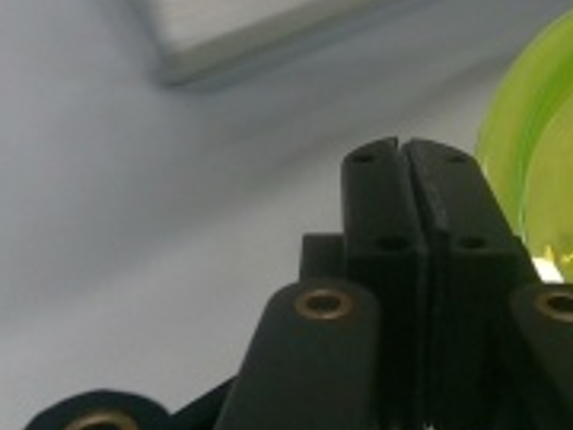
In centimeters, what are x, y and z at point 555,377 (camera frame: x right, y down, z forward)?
(2.6, 1.5, 6.3)

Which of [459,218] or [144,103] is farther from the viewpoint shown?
[144,103]

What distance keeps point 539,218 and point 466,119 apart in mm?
41

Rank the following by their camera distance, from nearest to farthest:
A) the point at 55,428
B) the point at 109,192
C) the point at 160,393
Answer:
the point at 55,428 < the point at 160,393 < the point at 109,192

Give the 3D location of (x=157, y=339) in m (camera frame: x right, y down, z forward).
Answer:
(-0.028, 0.027, 0.155)

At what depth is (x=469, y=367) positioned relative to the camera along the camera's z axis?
0.273 ft

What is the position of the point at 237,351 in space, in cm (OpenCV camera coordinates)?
(-1.0, 3.0, 15.2)

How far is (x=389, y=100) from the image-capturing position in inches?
7.36

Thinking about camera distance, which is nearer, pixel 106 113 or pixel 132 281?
pixel 132 281

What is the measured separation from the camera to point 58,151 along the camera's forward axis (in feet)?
0.600

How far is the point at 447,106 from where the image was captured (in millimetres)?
185

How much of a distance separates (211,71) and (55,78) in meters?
0.042

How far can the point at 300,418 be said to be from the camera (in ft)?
0.201

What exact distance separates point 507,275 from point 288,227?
90mm

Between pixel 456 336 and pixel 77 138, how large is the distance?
0.428 feet

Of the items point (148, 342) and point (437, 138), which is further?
point (437, 138)

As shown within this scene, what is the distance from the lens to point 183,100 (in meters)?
0.190

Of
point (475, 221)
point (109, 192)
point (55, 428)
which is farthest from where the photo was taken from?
point (109, 192)

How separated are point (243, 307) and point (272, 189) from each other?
3.2 centimetres

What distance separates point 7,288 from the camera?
16.3cm

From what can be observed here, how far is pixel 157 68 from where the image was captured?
0.192 meters

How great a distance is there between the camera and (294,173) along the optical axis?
17.6 centimetres

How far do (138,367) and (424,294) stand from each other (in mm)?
86
